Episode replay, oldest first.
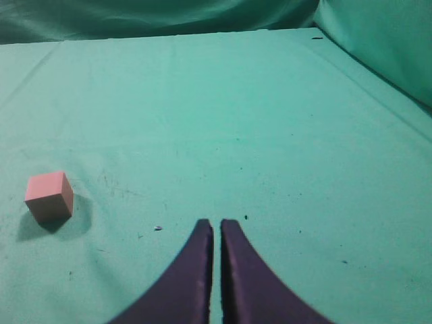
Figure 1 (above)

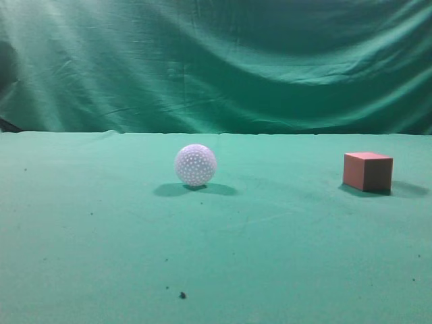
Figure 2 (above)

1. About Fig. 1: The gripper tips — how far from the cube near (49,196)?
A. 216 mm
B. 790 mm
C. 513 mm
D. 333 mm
A.
